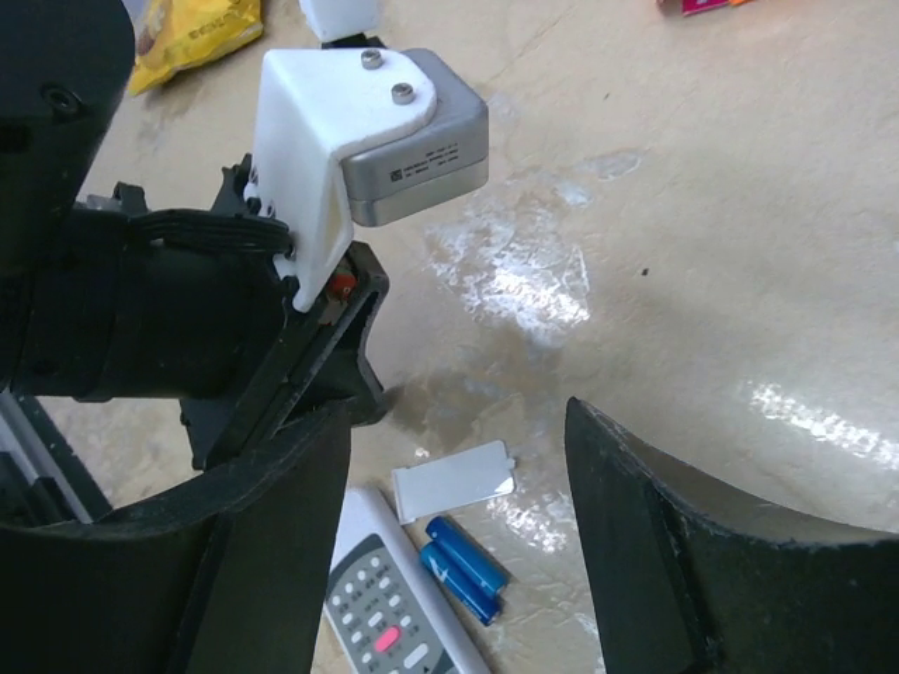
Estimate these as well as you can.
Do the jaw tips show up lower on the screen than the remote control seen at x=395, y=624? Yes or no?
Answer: no
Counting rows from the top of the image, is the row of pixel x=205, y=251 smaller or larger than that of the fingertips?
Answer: smaller
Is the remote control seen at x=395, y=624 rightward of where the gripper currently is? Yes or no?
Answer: no
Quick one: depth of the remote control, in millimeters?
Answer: 238 mm
